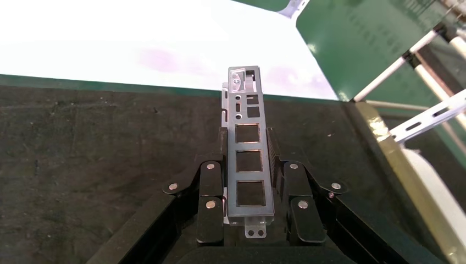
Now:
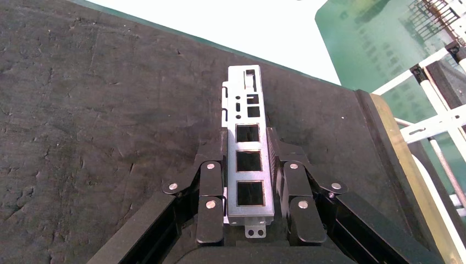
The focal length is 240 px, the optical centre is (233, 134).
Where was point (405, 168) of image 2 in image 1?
[400, 175]
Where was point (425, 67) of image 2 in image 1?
[416, 52]
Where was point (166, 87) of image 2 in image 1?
[147, 150]
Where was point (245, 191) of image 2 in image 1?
moved
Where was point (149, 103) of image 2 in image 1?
[132, 171]
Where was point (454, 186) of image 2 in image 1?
out of view
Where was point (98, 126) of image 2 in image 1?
[86, 207]
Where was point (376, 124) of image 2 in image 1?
[365, 135]
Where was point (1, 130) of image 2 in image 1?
out of view
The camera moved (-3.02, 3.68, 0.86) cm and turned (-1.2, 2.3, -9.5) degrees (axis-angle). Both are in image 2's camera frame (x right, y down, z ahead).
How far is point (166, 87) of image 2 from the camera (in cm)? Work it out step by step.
In image 1: (147, 150)
Lens distortion: small
Corrected for the turn = (147, 150) rotated by (1.2, -2.3, 9.5) degrees = (135, 130)
Parallax in y = 130 - 87 = 43 px
Pixels from centre = 130 - 134 = -4 px
Depth = (focal length × move down - pixels from centre × move ahead) / parallax = (240 × 3.68 - (-4) × 0.86) / 43 = (883.2 - (-3.44)) / 43 = 886.64 / 43 = 20.6 cm
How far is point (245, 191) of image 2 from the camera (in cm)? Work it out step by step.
In image 1: it moved, so can't triangulate
Depth ≈ 14.7 cm
